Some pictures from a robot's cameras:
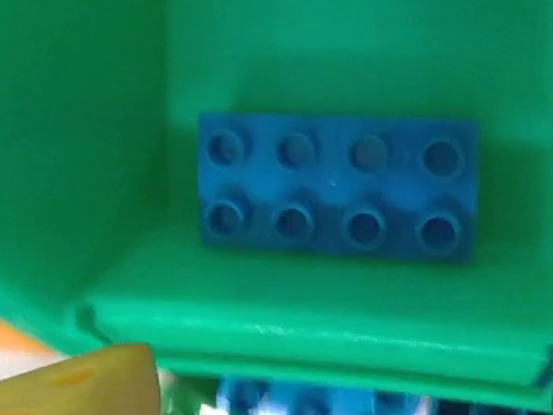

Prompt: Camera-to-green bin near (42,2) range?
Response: 4.6 inches

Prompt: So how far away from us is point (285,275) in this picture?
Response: 5.3 inches

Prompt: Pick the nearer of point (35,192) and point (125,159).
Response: Point (35,192)

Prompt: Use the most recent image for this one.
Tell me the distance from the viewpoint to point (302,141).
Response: 5.4 inches

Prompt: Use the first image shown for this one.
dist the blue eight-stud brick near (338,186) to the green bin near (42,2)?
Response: 2.7 inches

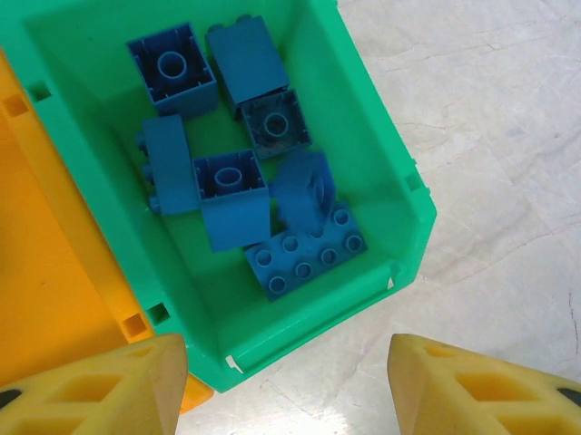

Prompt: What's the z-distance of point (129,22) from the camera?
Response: 6.0 inches

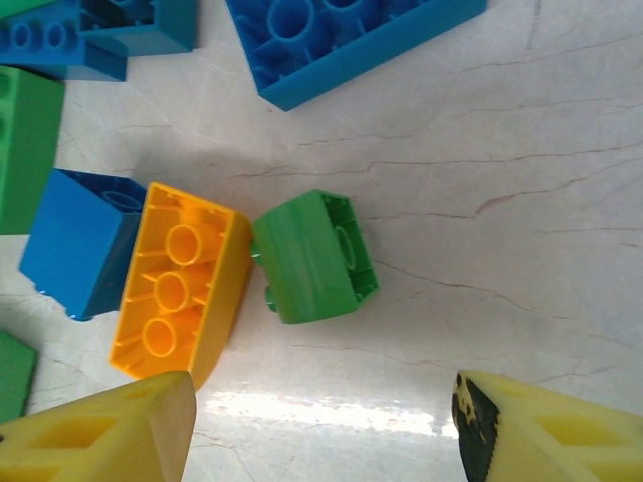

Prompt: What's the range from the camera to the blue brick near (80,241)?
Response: 4.8 inches

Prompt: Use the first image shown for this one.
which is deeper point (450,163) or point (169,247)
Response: Point (169,247)

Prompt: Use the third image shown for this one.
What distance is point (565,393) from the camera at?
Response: 4.3 inches

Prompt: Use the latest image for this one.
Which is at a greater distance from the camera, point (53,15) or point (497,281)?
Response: Point (53,15)

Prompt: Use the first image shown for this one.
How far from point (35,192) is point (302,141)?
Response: 2.2 inches

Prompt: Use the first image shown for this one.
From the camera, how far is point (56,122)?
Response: 4.9 inches

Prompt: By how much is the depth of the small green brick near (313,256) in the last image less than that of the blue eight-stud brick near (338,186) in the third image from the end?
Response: 1.5 inches

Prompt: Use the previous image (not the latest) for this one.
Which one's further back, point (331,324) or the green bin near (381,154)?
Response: Point (331,324)

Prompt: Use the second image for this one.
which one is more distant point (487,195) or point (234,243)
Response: Point (487,195)

